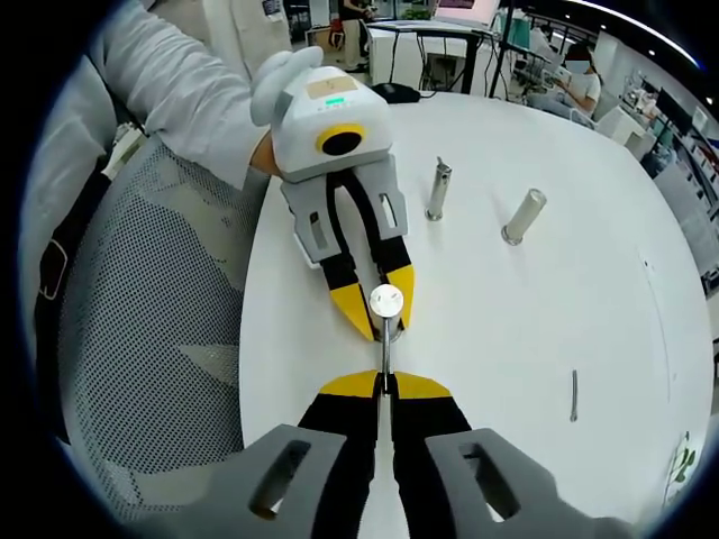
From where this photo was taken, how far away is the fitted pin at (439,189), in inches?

7.8 in.

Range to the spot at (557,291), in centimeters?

19.4 cm.

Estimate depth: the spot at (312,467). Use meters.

0.041 m.

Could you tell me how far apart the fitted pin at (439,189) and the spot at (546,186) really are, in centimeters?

21.1 cm.

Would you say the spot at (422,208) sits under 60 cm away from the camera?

Yes.

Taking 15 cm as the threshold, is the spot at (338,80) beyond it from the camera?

No.

